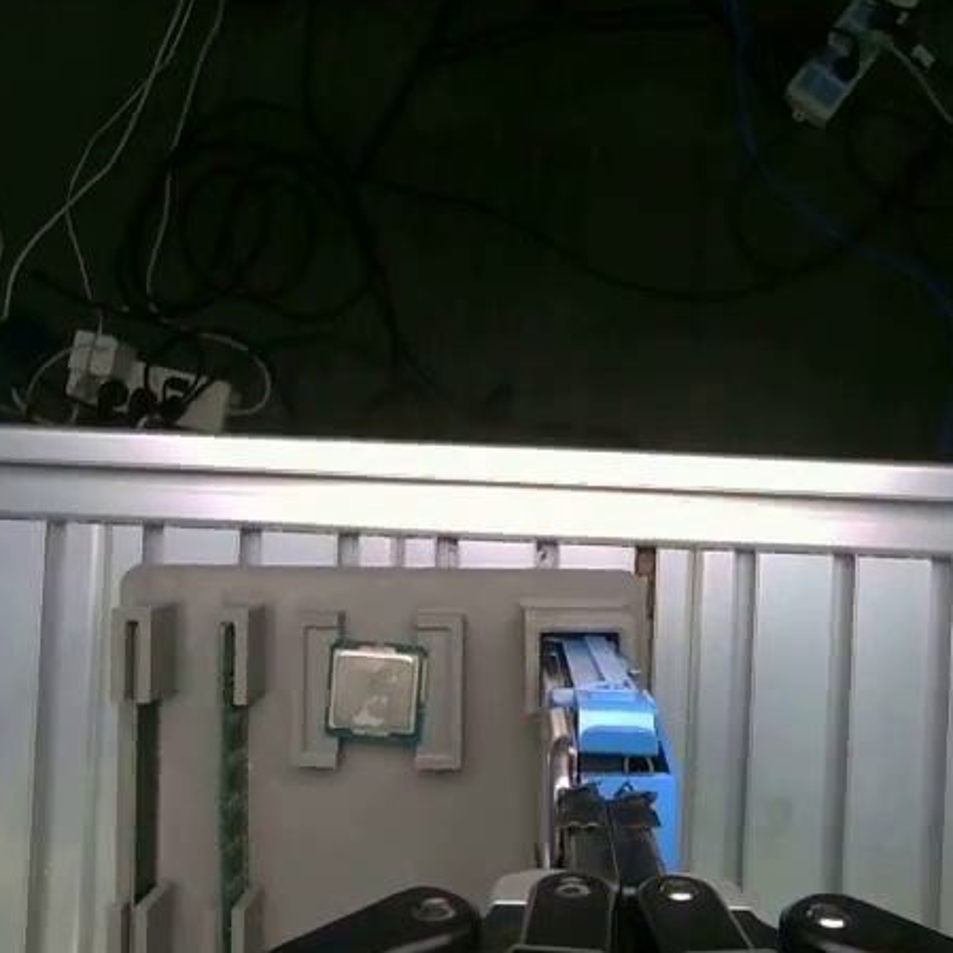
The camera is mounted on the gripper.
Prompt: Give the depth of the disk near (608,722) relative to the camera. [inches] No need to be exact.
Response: Maybe 7 inches.

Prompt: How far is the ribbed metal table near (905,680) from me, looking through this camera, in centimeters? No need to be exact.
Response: It's roughly 33 centimeters from the lens.

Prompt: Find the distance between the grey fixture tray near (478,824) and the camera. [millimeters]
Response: It's roughly 324 millimeters from the lens.

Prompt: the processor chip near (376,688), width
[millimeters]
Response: 36 millimeters

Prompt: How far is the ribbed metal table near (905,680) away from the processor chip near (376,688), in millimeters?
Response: Straight line: 209 millimeters.

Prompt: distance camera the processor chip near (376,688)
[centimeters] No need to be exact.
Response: Depth: 31 centimeters.

